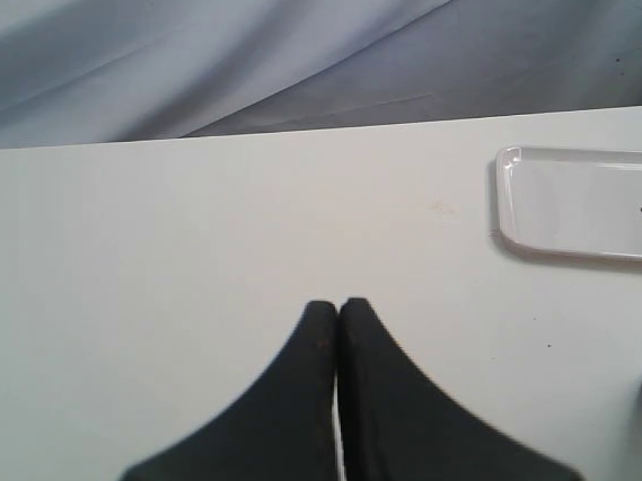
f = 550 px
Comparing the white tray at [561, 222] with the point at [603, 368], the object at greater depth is the white tray at [561, 222].
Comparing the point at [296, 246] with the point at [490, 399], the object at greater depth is the point at [296, 246].
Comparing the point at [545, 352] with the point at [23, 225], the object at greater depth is the point at [23, 225].
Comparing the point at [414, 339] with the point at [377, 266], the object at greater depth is the point at [377, 266].
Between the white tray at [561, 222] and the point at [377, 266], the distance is 0.170 metres.
